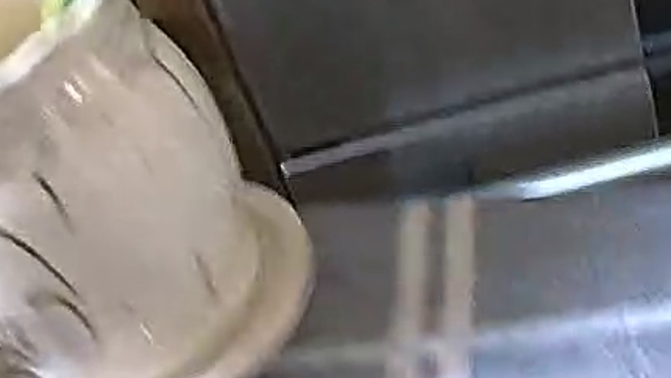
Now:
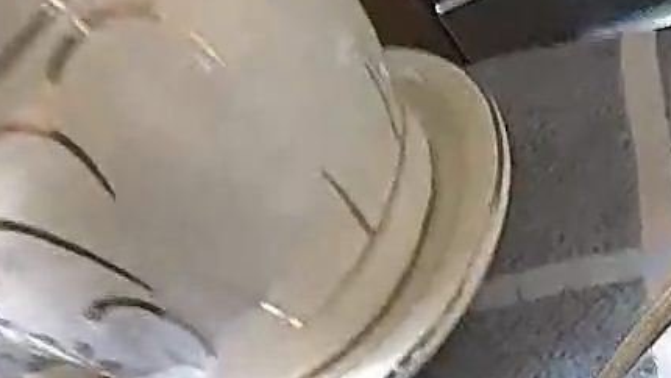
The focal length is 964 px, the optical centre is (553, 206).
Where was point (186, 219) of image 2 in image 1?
[106, 253]
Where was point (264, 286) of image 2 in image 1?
[145, 313]
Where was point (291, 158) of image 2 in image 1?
[174, 231]
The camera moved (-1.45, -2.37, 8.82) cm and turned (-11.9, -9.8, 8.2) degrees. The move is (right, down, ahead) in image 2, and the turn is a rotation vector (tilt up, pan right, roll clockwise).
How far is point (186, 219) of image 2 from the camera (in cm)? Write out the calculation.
In image 1: (106, 253)
Lens distortion: too large to triangulate
Estimated depth ≈ 13.5 cm
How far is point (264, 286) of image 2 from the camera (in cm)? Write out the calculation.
In image 1: (145, 313)
Lens distortion: too large to triangulate
Estimated depth ≈ 15.1 cm
